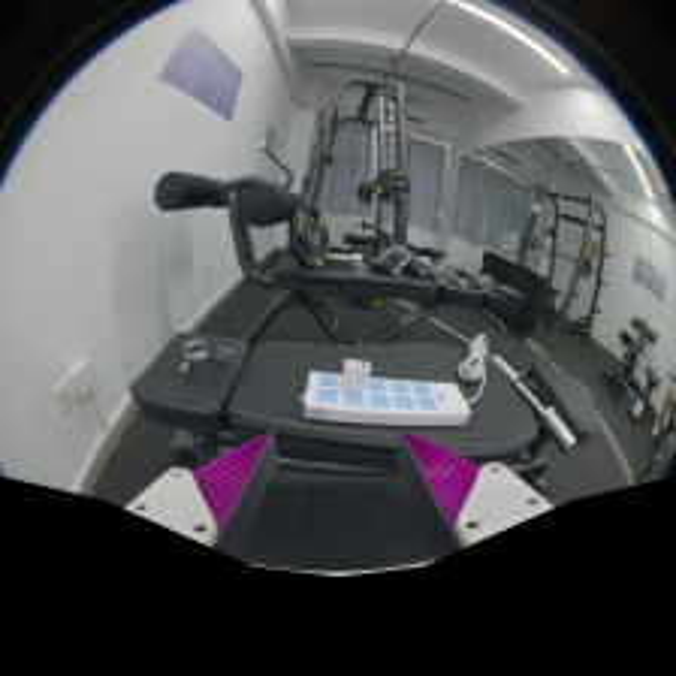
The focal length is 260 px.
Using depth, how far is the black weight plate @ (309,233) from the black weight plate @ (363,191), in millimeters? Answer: Roughly 2780mm.
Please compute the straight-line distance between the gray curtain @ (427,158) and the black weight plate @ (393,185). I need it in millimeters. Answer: Roughly 2863mm.
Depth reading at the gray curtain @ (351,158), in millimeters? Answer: Roughly 3726mm.
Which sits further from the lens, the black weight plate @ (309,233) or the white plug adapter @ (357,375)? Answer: The black weight plate.
